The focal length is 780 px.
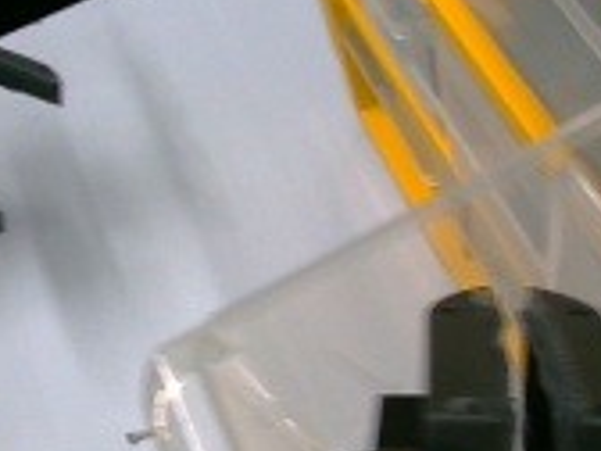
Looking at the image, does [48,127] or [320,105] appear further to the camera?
[48,127]

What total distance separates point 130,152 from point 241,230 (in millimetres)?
106

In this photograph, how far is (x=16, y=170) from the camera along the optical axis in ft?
1.837

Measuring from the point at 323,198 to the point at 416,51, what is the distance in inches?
8.36

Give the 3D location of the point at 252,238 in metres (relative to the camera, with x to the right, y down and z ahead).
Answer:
(-0.028, 0.008, 0.486)

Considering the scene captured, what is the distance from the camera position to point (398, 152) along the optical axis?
460 millimetres

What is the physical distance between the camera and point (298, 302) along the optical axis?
12.8 centimetres

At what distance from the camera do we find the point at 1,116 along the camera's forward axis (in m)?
0.589

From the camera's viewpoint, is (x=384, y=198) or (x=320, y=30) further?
(x=320, y=30)

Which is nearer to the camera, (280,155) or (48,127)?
(280,155)

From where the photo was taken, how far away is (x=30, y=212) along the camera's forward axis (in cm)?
53.8

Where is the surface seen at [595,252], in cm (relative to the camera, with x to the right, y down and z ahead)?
(5.0, 0.4, 12.7)

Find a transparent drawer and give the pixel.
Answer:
[298,384]

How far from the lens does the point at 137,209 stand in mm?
518

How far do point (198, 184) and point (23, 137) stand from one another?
139mm

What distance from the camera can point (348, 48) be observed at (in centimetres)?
43.4

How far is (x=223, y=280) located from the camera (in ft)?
1.560

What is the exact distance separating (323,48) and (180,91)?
10.2cm
